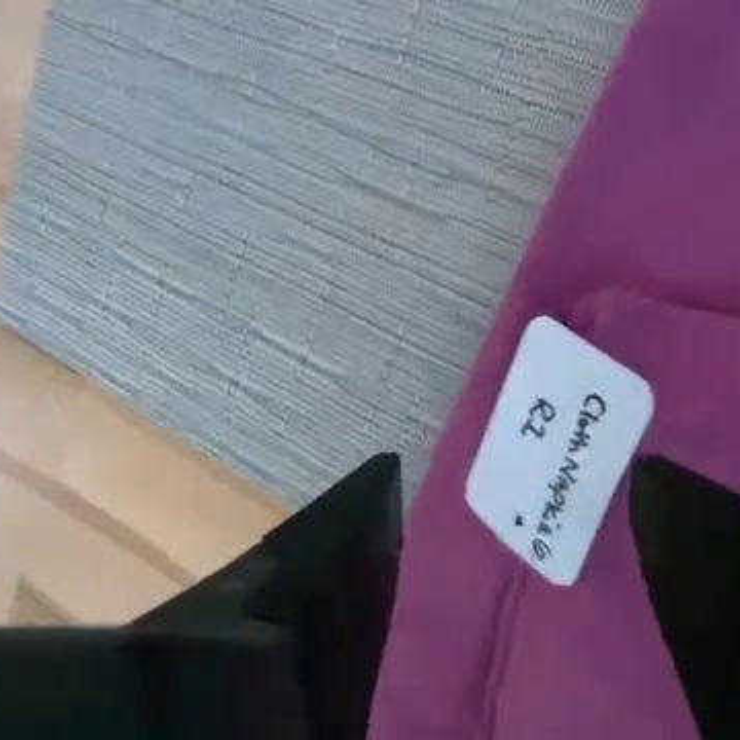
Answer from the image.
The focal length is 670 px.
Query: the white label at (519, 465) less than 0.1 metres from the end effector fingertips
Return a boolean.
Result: true
